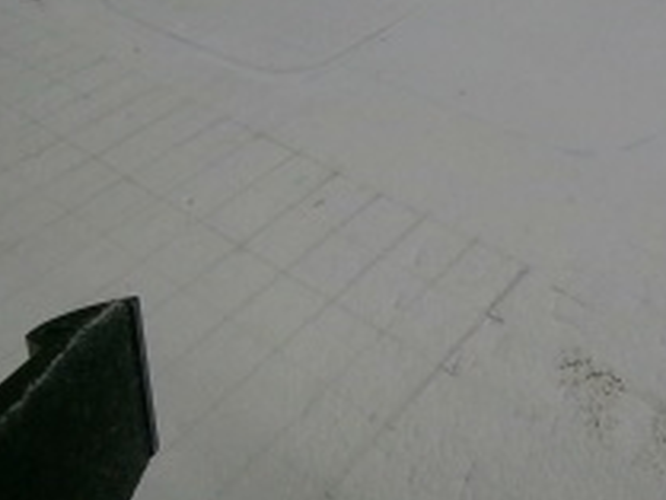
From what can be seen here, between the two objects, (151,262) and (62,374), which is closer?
(62,374)

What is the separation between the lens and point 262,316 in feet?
0.669

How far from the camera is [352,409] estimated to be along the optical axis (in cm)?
17.9

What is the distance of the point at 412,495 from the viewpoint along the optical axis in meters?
0.160

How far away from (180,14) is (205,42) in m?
0.034

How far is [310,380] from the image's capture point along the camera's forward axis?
0.611 ft

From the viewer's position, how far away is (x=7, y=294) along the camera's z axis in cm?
21.7

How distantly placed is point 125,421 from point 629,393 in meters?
0.137

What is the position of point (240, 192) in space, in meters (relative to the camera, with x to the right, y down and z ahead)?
(-0.031, -0.019, 0.246)

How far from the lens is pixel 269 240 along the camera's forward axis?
22.7 cm

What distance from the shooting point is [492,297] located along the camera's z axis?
0.667 ft

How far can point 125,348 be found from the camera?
0.090 m

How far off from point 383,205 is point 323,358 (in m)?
0.067

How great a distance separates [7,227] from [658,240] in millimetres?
214

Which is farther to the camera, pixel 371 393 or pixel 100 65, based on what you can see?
pixel 100 65

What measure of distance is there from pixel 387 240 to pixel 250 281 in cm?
4.6

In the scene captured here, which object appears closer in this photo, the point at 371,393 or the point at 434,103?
the point at 371,393

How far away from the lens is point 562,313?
0.197 metres

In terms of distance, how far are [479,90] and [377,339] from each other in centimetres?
13.6

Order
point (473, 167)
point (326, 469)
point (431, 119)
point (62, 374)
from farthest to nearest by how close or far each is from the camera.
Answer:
point (431, 119) → point (473, 167) → point (326, 469) → point (62, 374)

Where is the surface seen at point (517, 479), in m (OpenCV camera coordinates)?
(0.045, 0.055, 0.161)

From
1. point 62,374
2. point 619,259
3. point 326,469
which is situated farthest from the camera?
point 619,259

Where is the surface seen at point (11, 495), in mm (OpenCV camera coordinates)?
(-29, 23, 64)
